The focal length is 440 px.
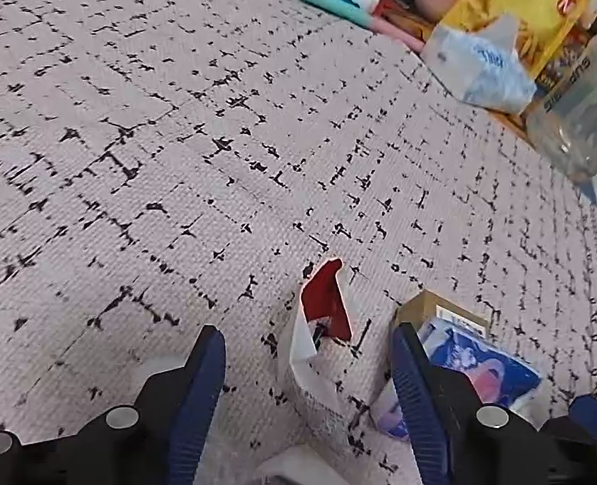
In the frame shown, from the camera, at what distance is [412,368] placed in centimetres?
10.2

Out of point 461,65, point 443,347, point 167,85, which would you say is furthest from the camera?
point 461,65

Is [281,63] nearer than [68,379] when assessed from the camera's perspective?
No

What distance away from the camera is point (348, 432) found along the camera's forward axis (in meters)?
0.18

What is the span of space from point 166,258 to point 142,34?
0.20 meters

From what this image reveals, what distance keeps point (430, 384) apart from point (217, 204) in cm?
15.9

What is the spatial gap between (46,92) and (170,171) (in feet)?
0.32

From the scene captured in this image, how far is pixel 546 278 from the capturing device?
320 mm

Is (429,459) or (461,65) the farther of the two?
(461,65)

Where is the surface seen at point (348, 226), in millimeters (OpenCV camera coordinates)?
(29, -10, 256)

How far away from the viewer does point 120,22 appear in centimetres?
28.5

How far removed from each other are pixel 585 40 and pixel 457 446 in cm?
82.3

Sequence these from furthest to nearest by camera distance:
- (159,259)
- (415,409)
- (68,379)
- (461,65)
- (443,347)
(461,65), (159,259), (443,347), (68,379), (415,409)

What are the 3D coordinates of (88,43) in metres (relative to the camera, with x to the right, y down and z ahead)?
(-0.147, -0.137, 0.257)

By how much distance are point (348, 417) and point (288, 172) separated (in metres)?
0.15

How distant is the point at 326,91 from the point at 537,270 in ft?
0.74

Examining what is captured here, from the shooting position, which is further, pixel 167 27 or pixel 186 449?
pixel 167 27

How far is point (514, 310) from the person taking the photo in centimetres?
27.7

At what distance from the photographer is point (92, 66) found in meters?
0.25

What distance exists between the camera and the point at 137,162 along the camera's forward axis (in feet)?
0.71

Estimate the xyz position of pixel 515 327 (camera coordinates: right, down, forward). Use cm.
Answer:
(14.7, 5.9, 26.8)

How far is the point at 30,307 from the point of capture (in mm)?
153

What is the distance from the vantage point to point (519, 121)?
1.676 ft
